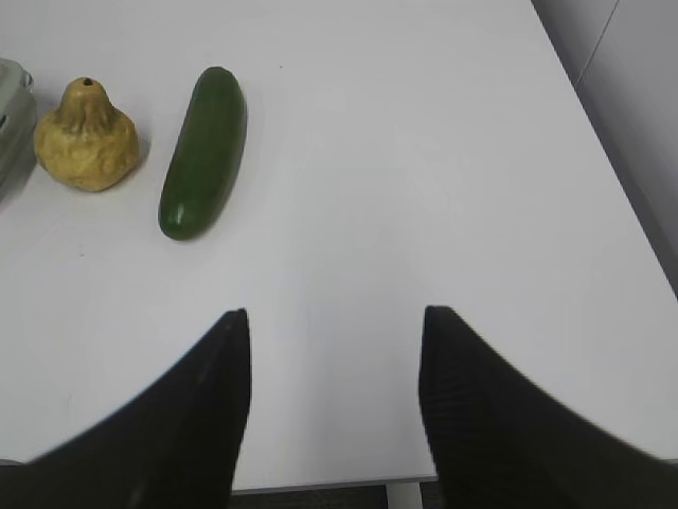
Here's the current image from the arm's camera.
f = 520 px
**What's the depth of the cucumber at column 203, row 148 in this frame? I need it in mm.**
413 mm

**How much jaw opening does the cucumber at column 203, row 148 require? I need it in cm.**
5.1 cm

